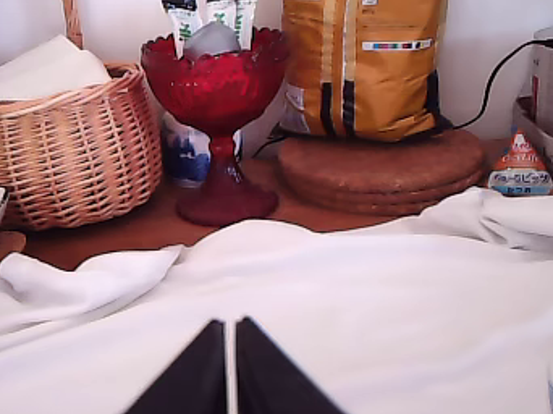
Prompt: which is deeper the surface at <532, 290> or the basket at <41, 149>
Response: The basket at <41, 149>

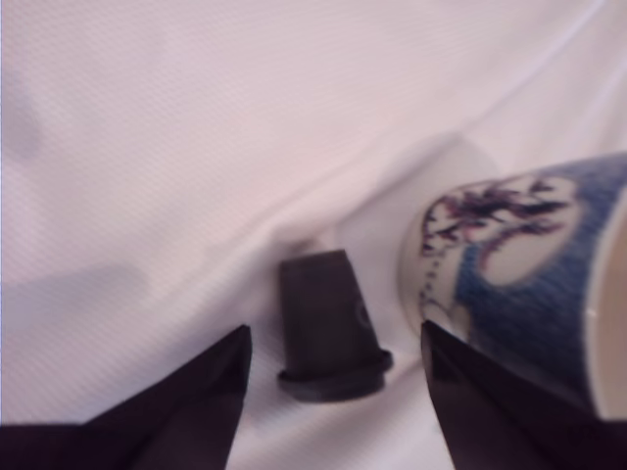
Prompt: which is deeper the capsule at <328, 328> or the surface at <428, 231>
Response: The surface at <428, 231>

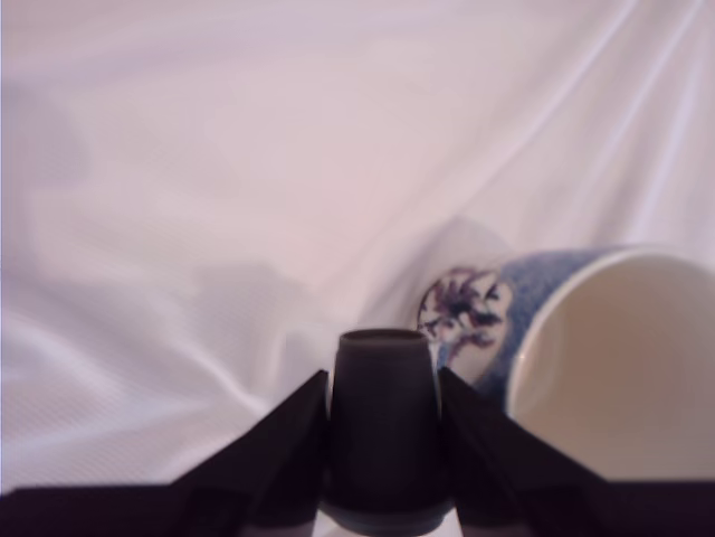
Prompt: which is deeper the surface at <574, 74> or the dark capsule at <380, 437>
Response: The surface at <574, 74>

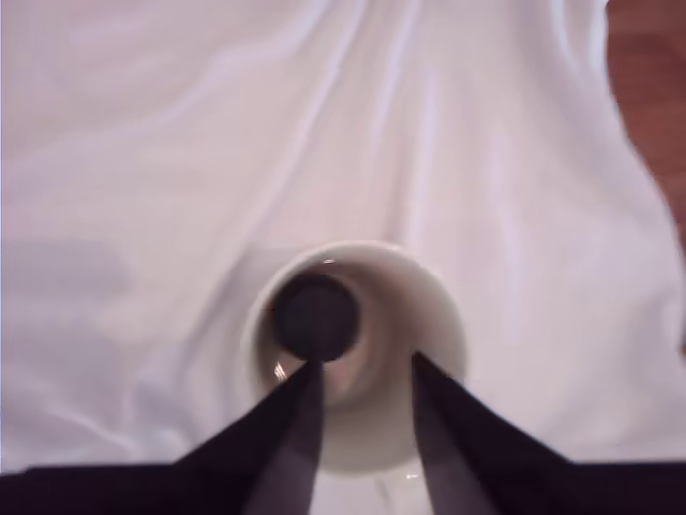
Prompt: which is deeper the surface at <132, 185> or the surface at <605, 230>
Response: The surface at <605, 230>

